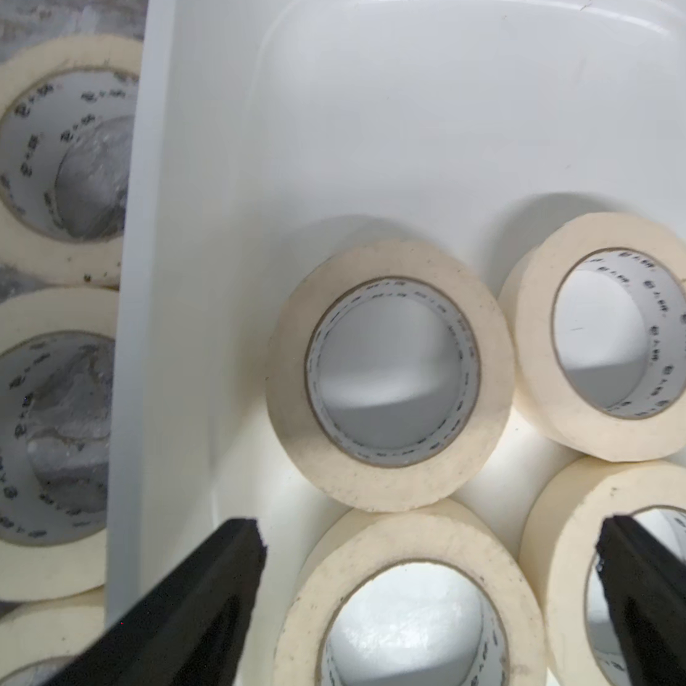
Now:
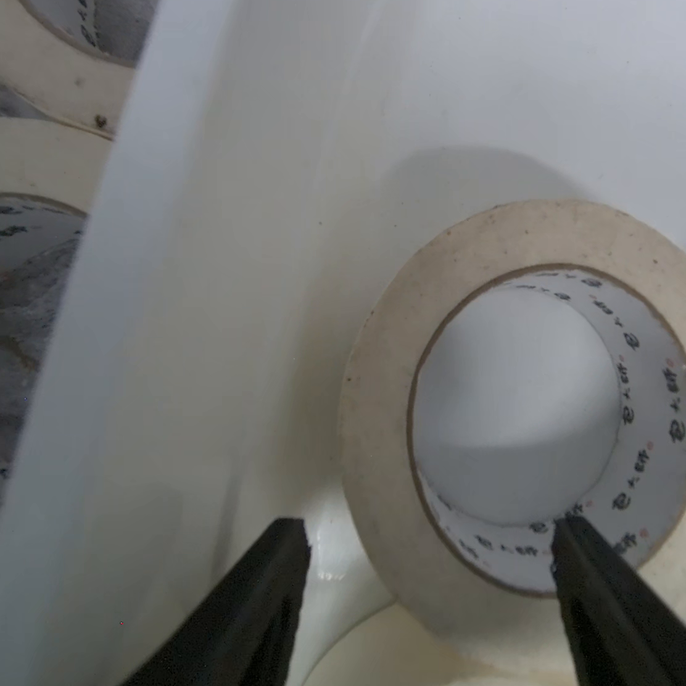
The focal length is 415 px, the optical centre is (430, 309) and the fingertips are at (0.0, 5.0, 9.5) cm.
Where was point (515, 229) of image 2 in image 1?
[343, 267]
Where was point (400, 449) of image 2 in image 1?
[306, 407]
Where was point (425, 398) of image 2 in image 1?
[327, 380]
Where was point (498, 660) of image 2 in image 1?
[390, 507]
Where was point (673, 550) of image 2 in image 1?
[477, 417]
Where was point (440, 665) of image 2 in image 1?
[362, 522]
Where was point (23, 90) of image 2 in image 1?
[37, 274]
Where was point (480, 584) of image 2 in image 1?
[370, 469]
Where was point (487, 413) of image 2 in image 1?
[376, 379]
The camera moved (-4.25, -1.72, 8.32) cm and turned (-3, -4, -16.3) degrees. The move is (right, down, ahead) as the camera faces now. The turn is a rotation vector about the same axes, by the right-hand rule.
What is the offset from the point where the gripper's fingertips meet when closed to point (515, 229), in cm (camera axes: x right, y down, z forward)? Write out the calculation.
Match in image 1: (343, 267)
Lens distortion: small
With the camera's turn undone = (343, 267) rotated by (3, 4, 16.3) degrees = (390, 227)
Disparity in x = 390 - 515 = -125 px
Pixels from centre = 390 - 430 = -40 px
Depth = (focal length * move right - pixels from centre * move ahead) / disparity = (415 * (-4.25) - (-40) * 8.32) / (-125) = (-1763.75 - (-332.8)) / (-125) = -1430.95 / (-125) = 11.4 cm
Right of the camera = (x - centre x) * depth / focal length = (515 - 430) * 11.4 / 415 = 2.3 cm
Down from the camera = (y - centre y) * depth / focal length = (229 - 309) * 11.4 / 415 = -2.2 cm
From the fingertips = (right, down, depth) - fingertips = (2.3, -2.2, 11.4) - (0.0, 5.0, 9.5) = (2.3, -7.2, 1.9) cm
Between the fingers? no
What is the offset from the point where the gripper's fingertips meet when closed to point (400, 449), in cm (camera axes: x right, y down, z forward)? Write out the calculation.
Match in image 1: (306, 407)
Lens distortion: small
With the camera's turn undone = (306, 407) rotated by (3, 4, 16.3) degrees = (319, 349)
Disparity in y = 349 - 449 = -100 px
Pixels from centre = 349 - 309 = 40 px
Depth = (focal length * move down - pixels from centre * move ahead) / disparity = (415 * (-1.72) - 40 * 8.32) / (-100) = (-713.8 - 332.8) / (-100) = -1046.6 / (-100) = 10.5 cm
Right of the camera ≈ -0.8 cm
Down from the camera ≈ 3.3 cm
From the fingertips = (right, down, depth) - fingertips = (-0.8, 3.3, 10.5) - (0.0, 5.0, 9.5) = (-0.8, -1.7, 1.0) cm
Between the fingers? no
